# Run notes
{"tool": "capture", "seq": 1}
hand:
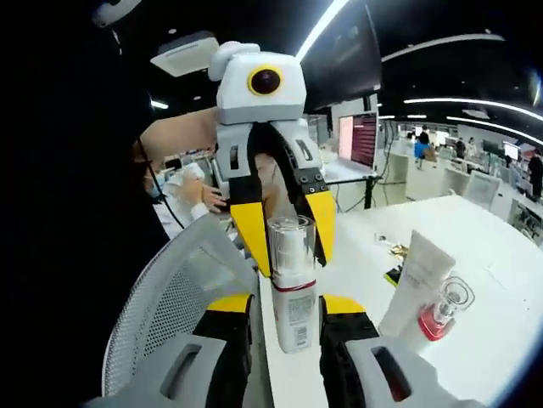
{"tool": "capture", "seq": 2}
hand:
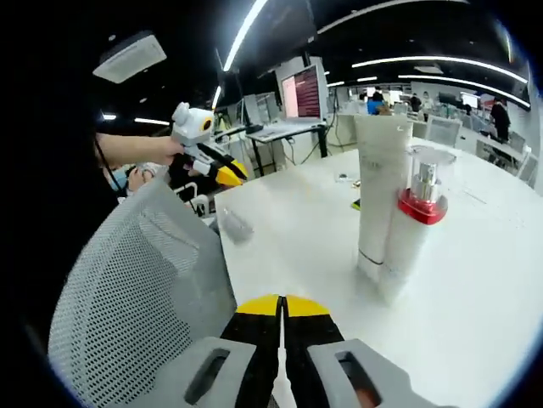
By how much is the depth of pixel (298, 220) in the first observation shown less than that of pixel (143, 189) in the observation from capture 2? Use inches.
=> 4.1
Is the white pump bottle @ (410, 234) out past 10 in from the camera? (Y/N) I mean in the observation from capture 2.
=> N
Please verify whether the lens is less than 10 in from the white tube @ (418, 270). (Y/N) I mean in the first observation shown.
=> Y
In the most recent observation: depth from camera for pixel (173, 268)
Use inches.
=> 8.3
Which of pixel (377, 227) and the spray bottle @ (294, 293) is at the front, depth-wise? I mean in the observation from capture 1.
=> spray bottle @ (294, 293)
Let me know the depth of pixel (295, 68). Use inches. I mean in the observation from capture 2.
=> 136.8
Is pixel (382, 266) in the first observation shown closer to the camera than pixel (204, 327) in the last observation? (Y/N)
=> N
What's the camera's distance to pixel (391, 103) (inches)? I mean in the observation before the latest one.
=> 151.4
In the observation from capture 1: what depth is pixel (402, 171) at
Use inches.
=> 120.6
